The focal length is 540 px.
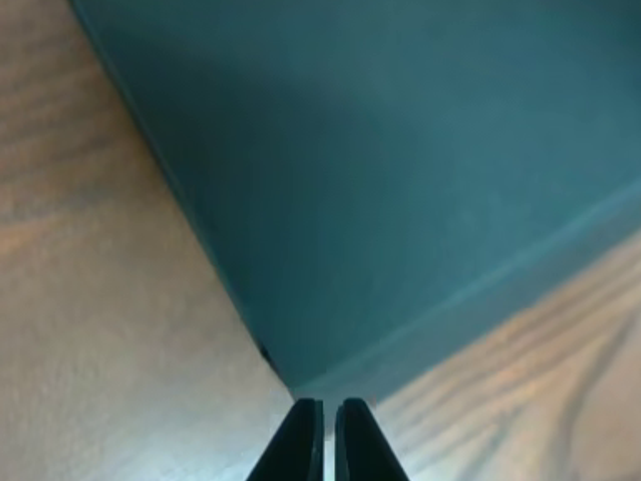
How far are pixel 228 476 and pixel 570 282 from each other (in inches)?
7.28

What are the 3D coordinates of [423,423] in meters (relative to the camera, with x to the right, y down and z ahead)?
(0.047, 0.083, 0.246)

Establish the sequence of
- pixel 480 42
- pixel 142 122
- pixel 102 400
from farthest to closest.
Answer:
pixel 102 400 > pixel 480 42 > pixel 142 122

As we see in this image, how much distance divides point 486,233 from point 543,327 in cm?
12.1

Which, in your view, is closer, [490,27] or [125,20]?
[125,20]

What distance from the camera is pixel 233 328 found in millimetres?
234

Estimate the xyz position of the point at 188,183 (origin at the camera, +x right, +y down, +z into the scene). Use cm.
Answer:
(-3.7, -1.6, 15.1)

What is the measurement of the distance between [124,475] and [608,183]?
212 millimetres

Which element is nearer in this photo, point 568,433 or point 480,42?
point 480,42

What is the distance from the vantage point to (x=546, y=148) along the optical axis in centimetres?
17.1

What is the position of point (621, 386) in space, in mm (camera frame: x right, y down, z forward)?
(151, 73, 267)

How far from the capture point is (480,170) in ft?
0.55

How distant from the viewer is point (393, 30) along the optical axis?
0.546ft

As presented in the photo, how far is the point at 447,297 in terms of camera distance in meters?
0.16

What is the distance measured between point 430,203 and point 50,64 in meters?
0.17

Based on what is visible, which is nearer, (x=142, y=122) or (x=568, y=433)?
(x=142, y=122)

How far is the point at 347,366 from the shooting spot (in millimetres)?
154

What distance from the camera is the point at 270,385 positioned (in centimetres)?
23.4

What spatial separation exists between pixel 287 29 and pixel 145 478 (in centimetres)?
18.2

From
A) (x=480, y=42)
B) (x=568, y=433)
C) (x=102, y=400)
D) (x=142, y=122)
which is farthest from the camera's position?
(x=568, y=433)

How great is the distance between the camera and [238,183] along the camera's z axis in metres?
0.15

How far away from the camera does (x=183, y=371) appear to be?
0.23 meters

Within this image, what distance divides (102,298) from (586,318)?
0.23 meters
